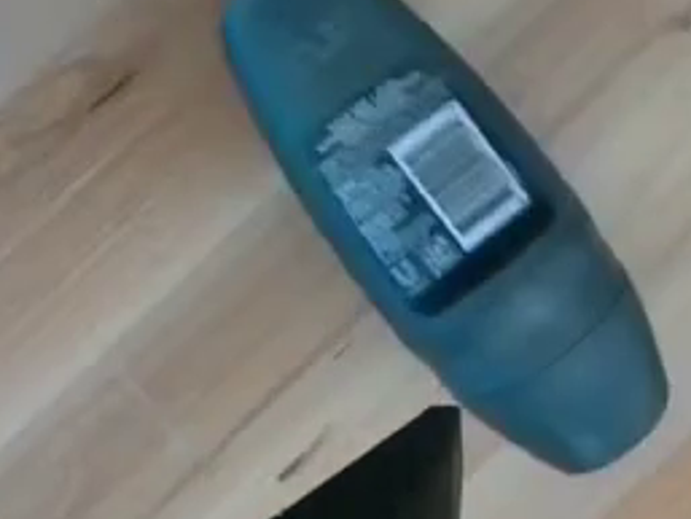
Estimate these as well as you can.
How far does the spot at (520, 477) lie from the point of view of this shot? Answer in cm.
22 cm.
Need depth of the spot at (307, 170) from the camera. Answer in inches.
6 in.
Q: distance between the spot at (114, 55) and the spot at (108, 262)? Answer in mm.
39 mm.
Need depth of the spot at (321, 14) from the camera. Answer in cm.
16 cm.
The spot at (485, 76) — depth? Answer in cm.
18 cm.
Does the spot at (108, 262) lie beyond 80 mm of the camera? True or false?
True.
